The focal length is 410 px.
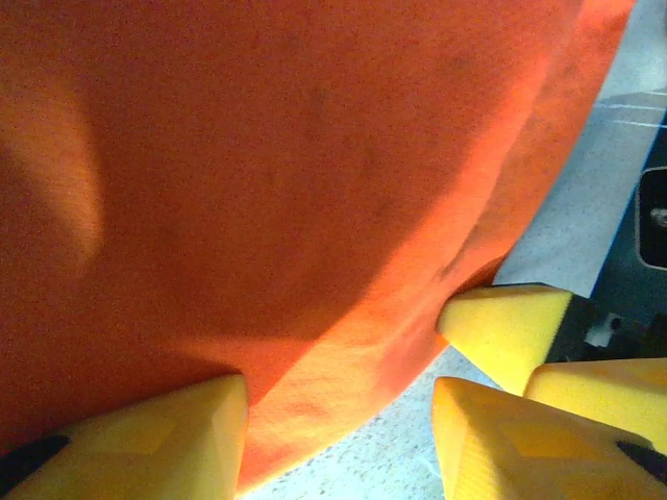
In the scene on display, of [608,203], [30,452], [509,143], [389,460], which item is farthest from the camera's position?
[608,203]

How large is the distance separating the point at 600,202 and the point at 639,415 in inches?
12.81

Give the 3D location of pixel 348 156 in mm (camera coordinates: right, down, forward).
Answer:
(4, -22, 97)

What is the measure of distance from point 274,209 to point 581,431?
0.069 meters

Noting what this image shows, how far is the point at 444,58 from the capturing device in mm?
105

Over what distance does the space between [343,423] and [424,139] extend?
0.102 m

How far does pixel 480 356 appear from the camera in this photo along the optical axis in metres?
0.183

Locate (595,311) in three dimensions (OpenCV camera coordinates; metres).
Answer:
(0.125, 0.030, 0.191)

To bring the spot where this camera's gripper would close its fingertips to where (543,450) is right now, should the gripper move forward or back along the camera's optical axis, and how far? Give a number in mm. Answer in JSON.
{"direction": "back", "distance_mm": 30}

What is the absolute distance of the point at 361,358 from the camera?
0.432 ft

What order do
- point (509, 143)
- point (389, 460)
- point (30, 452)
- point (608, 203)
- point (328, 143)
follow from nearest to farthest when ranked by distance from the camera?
point (30, 452) < point (328, 143) < point (509, 143) < point (389, 460) < point (608, 203)

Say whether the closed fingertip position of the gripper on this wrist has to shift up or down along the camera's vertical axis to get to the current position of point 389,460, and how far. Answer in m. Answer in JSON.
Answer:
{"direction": "down", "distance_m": 0.077}

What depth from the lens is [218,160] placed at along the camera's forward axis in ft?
0.246

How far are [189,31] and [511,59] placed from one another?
0.318 feet

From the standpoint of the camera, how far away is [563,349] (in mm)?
185

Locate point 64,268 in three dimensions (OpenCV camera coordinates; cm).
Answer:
(-4.2, 0.3, 6.3)

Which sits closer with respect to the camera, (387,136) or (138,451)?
(138,451)

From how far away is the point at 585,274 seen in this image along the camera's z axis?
0.430 metres

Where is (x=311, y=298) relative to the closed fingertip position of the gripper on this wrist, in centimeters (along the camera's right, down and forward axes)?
(-0.7, -2.1, 1.3)

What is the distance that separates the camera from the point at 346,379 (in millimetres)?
132

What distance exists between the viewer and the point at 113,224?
6.6 centimetres

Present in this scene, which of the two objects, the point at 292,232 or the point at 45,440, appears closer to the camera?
the point at 45,440

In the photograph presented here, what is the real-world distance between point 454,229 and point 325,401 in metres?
0.072

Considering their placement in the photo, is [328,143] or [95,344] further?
[328,143]

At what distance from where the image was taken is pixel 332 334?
117 mm

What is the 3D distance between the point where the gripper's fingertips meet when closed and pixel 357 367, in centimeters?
4.1

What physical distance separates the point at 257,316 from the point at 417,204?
2.22 inches
